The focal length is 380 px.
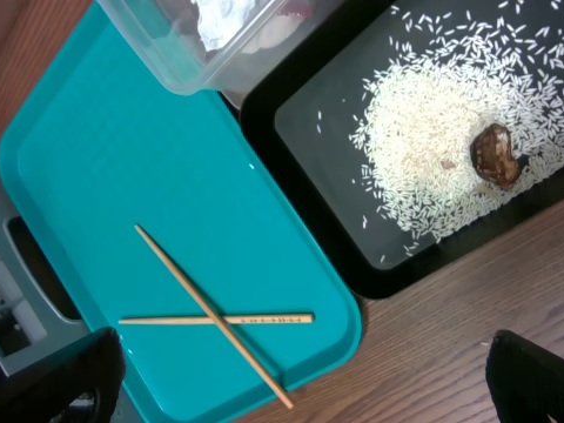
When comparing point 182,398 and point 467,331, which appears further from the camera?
point 182,398

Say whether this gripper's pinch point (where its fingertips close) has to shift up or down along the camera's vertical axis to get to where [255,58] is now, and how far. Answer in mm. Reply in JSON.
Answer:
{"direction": "up", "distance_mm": 138}

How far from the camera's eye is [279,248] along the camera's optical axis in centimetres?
34.8

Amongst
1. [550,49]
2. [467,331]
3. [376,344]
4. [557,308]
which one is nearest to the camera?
[550,49]

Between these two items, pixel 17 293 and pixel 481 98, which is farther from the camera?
pixel 17 293

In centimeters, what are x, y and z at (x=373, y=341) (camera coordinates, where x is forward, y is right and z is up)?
(32.7, 7.9, -11.3)

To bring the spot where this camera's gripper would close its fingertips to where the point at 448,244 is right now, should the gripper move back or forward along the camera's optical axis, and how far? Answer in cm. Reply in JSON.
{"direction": "forward", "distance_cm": 18.7}

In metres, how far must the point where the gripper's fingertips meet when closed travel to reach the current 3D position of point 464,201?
0.226

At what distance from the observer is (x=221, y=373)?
1.315 ft

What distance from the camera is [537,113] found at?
0.806 feet

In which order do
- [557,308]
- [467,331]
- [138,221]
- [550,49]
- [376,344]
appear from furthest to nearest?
[138,221], [376,344], [467,331], [557,308], [550,49]

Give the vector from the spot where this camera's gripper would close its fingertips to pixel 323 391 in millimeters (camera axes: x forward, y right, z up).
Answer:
(262, 35, -135)

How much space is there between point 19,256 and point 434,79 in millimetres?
475

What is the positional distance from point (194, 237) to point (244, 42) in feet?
0.711

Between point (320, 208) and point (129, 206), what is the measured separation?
216 mm

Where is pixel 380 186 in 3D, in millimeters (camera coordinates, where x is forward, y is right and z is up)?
(300, 78, 20)

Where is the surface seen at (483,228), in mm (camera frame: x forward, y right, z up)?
(266, 145, -12)

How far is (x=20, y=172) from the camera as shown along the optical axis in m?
0.484

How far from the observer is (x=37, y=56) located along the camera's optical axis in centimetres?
44.4

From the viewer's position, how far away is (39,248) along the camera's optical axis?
0.473 meters

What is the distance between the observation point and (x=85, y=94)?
1.376 feet

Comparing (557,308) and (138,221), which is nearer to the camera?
(557,308)

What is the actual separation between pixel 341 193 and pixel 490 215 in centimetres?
11.4

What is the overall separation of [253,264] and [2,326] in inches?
10.77

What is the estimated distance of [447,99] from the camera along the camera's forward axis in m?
0.269

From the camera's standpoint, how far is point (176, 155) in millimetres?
380

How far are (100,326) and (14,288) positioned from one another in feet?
0.322
